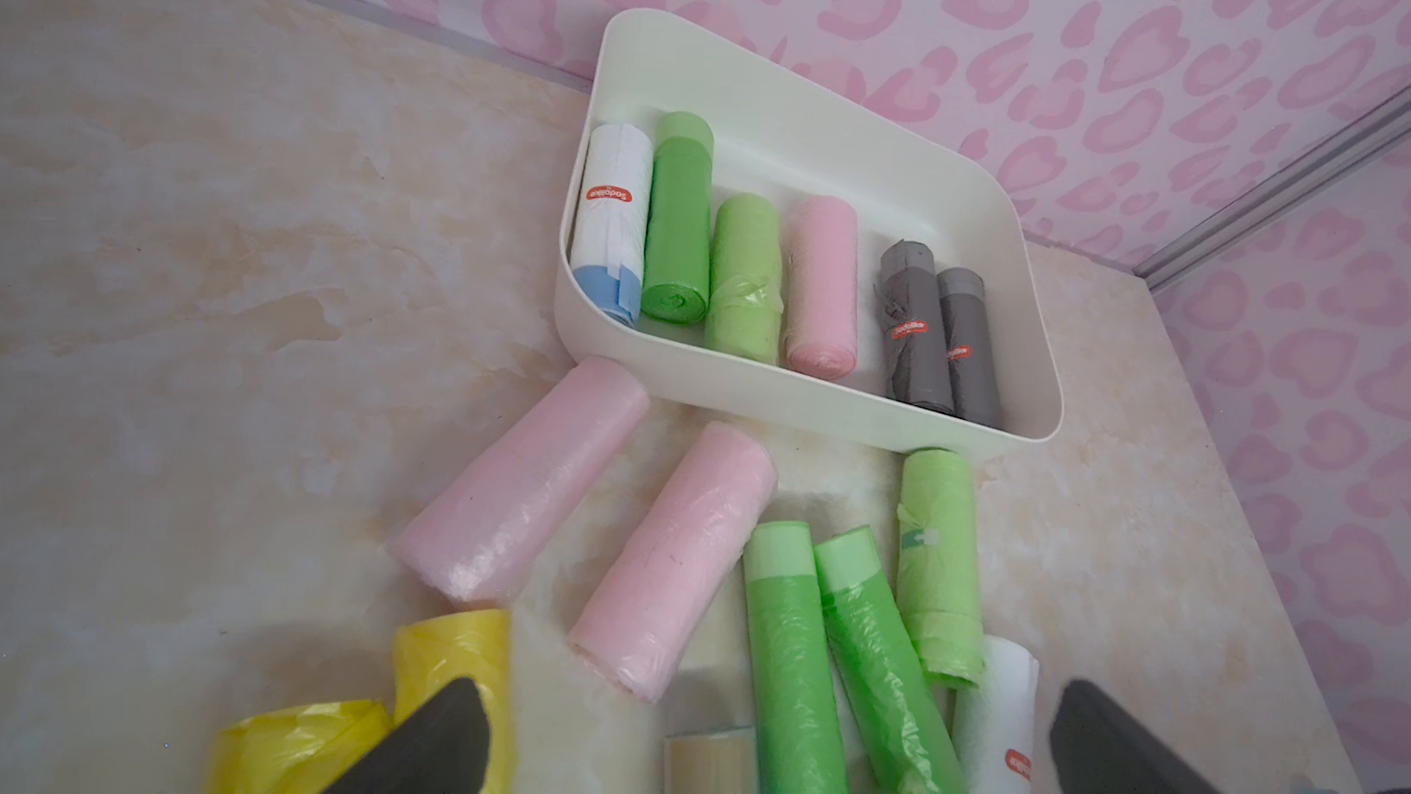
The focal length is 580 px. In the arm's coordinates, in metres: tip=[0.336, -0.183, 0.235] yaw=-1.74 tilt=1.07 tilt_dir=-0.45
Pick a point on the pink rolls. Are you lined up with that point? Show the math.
Pink rolls: pixel (673, 555)
Spot straight below the gripper: (549, 737)
Offset right in the picture ≈ 0.039 m
Offset up in the picture ≈ 0.072 m
Picture right, in the arm's axes = (cos(yaw), sin(yaw)) = (cos(-1.74), sin(-1.74)) = (-0.168, -0.986)
Picture up, in the arm's axes = (-sin(yaw), cos(yaw)) = (0.986, -0.168)
Move = offset right × picture right + offset up × picture up = 0.039 × (-0.168, -0.986) + 0.072 × (0.986, -0.168) = (0.064, -0.051) m
Goal = tip + move = (0.336, -0.183) + (0.064, -0.051) = (0.400, -0.234) m
Length of the move = √(0.064² + (-0.051)²) = 0.082 m
Lined up (within 0.02 m)? 0.082 ≥ 0.02, so no
